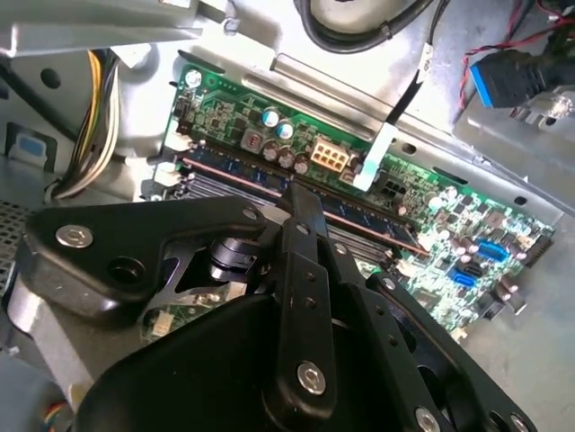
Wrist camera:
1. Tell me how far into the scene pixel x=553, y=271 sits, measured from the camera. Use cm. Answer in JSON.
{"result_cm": 21.8}
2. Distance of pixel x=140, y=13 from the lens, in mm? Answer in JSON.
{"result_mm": 99}
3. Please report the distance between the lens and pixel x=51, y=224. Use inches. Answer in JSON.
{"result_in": 2.7}
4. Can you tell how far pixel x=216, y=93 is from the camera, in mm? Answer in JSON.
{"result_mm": 183}
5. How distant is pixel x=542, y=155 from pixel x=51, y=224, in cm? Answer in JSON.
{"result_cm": 16.2}
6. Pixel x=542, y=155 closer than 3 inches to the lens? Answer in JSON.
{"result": false}
